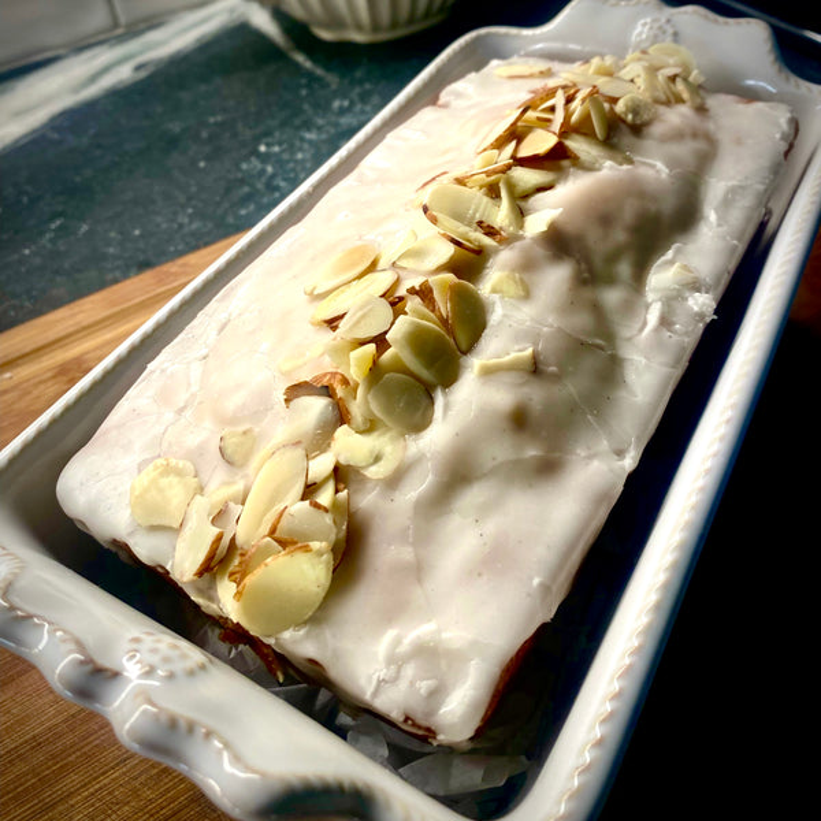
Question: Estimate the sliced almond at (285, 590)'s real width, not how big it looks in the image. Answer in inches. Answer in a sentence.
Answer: The breadth of the sliced almond at (285, 590) is about 0.5 inches.

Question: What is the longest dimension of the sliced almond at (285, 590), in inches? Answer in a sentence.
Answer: Judging from the image, the sliced almond at (285, 590) is about 0.8 inches long.

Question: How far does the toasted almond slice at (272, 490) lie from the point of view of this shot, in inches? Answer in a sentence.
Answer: The distance from the camera to the toasted almond slice at (272, 490) is 9.5 inches.

